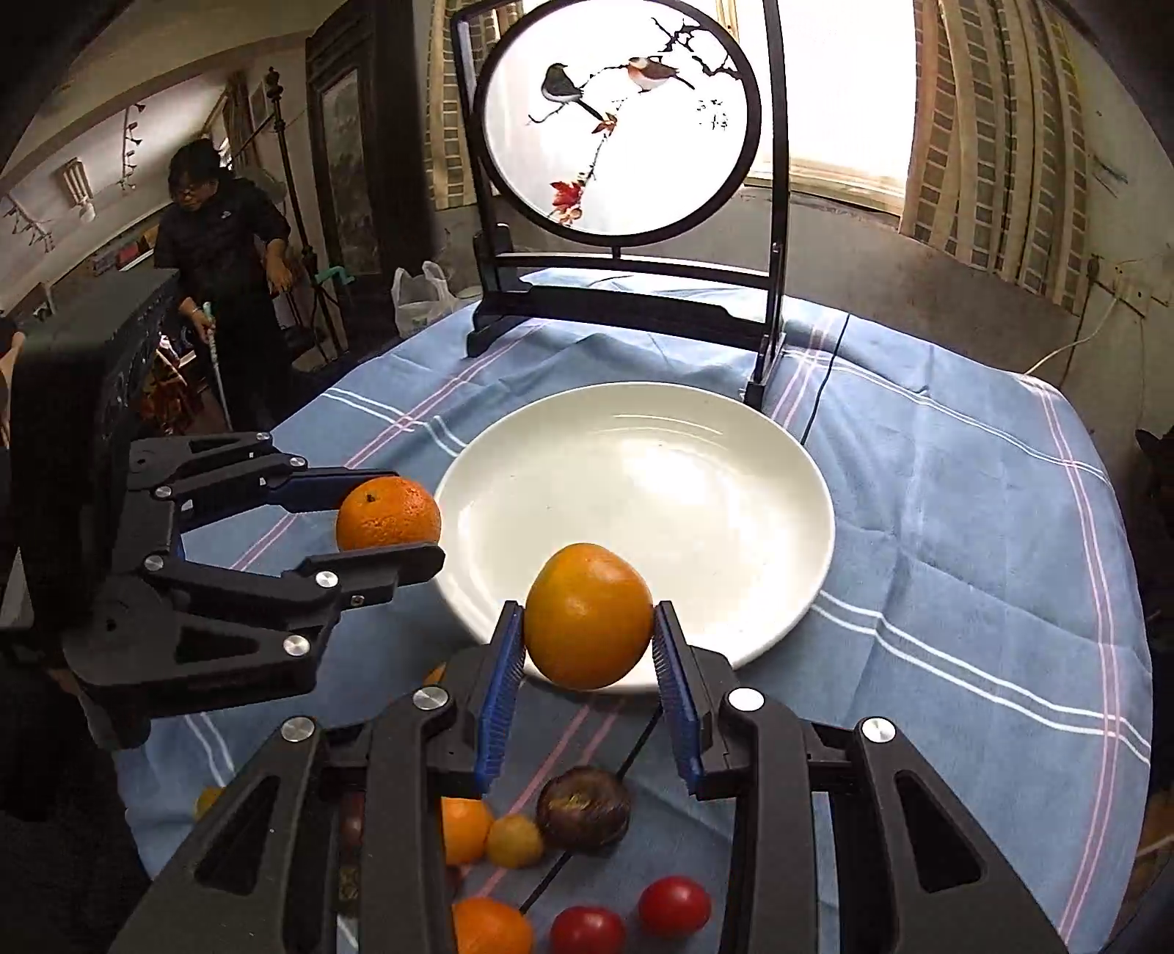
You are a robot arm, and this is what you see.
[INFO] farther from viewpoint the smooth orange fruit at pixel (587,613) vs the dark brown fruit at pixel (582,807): the dark brown fruit
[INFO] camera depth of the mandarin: 0.16 metres
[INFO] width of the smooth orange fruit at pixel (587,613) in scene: 0.04 metres
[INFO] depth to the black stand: 0.31 metres
